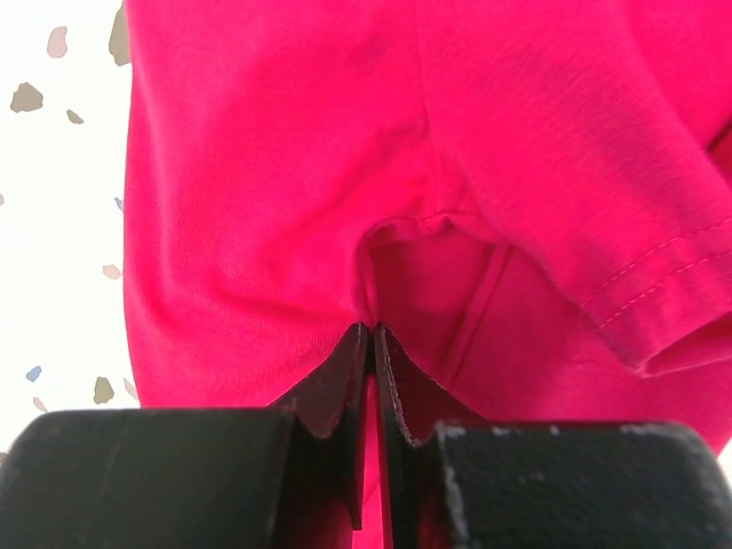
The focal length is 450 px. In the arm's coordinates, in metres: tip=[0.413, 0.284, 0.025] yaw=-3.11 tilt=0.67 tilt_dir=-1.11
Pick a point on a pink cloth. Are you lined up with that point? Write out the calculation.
Pink cloth: pixel (488, 177)
Spot straight below the gripper: (370, 335)
Gap right in the image ≈ 0.036 m
Gap up in the image ≈ 0.052 m
Image right, in the arm's axes = (cos(yaw), sin(yaw)) = (cos(-3.11), sin(-3.11)) = (-1.000, -0.032)
Image up, in the arm's axes = (-sin(yaw), cos(yaw)) = (0.032, -1.000)
Move = gap right × image right + gap up × image up = 0.036 × (-1.000, -0.032) + 0.052 × (0.032, -1.000) = (-0.034, -0.053) m
Goal = tip + move = (0.413, 0.284) + (-0.034, -0.053) = (0.379, 0.231) m
Length of the move = √((-0.034)² + (-0.053)²) = 0.063 m
Lined up (within 0.02 m)? 0.063 ≥ 0.02, so no
